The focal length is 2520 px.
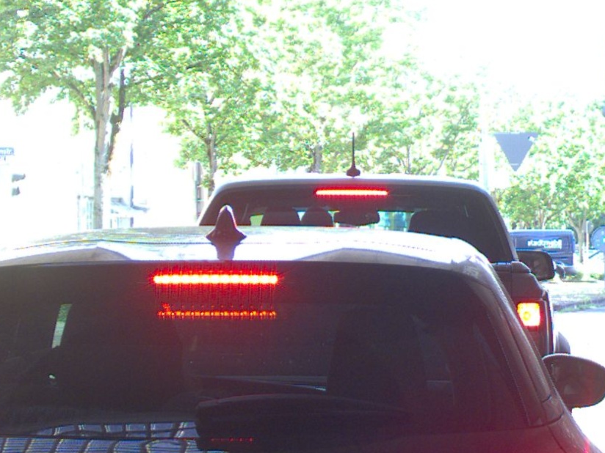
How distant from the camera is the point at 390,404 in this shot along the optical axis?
4.93m

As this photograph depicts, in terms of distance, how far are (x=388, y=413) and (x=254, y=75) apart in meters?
58.5

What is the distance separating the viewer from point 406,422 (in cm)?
491

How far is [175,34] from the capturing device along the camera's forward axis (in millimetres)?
57328

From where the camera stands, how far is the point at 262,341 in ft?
15.9

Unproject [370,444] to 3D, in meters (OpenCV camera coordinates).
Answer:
(0.13, 0.41, 4.76)

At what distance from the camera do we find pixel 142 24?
54.0m

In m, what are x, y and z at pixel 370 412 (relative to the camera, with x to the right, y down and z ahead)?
(0.13, 0.36, 4.91)

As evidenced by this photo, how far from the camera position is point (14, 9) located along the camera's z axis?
190 feet

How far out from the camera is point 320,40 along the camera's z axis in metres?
66.6

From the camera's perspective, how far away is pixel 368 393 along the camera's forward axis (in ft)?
16.3

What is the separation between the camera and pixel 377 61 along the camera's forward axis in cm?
7848

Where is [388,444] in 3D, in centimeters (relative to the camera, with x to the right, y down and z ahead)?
(16, 41, 475)
